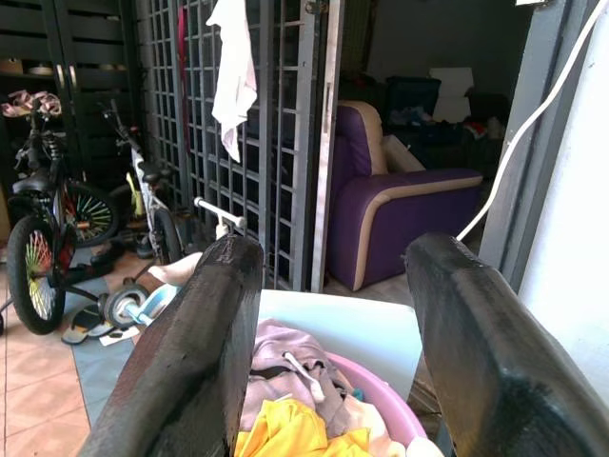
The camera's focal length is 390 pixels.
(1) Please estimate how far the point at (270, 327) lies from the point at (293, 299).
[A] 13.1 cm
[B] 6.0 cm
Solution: [B] 6.0 cm
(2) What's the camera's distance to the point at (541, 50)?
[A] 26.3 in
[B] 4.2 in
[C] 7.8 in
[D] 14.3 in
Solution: [A] 26.3 in
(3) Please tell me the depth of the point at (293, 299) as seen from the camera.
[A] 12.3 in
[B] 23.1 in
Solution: [B] 23.1 in
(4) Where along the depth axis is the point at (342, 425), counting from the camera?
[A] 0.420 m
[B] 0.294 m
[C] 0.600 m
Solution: [A] 0.420 m
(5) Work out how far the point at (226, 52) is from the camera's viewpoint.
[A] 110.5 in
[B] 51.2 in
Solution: [B] 51.2 in
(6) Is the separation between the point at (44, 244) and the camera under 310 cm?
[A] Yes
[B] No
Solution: [A] Yes
